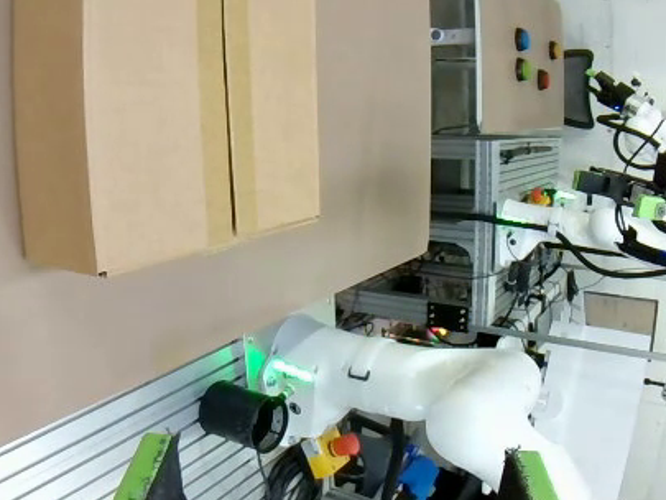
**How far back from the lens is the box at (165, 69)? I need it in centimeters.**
39.4 centimeters

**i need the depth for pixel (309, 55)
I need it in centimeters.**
53.3 centimeters

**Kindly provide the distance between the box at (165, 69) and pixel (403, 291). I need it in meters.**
1.794 meters

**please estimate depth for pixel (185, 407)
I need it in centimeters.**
77.7 centimeters

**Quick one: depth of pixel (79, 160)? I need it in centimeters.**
35.6 centimeters

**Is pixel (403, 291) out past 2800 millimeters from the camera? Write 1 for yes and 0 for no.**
0

